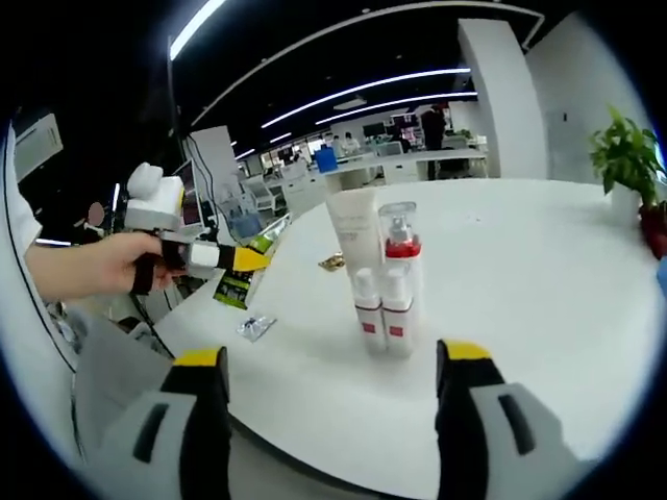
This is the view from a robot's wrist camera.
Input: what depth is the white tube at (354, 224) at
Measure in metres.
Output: It's roughly 0.229 metres from the lens.
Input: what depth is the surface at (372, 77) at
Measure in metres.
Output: It's roughly 3.433 metres from the lens.
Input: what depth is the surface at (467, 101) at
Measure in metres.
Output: It's roughly 3.783 metres from the lens.
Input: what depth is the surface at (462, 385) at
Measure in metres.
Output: It's roughly 0.065 metres from the lens.
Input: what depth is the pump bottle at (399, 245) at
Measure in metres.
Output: It's roughly 0.213 metres from the lens.
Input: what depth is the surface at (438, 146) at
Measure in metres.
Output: It's roughly 3.070 metres from the lens.
